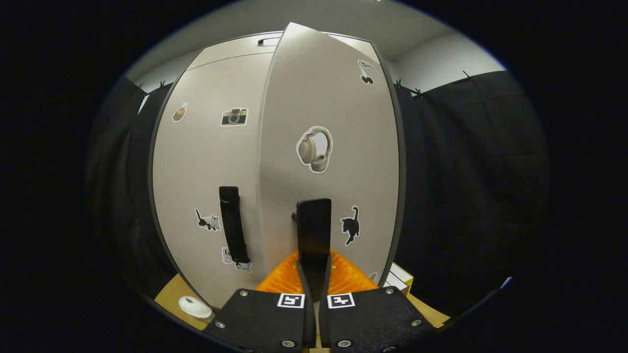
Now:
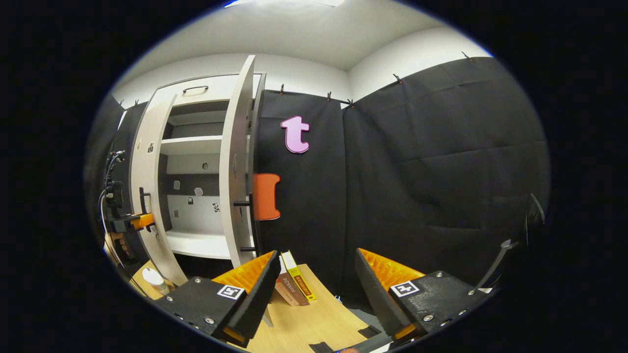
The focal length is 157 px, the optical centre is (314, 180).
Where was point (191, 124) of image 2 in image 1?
hidden
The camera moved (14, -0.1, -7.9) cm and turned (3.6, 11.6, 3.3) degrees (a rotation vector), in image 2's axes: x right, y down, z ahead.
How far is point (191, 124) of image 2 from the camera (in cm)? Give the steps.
Same point in image 1: hidden, so can't triangulate
Depth by eye: about 44.5 cm
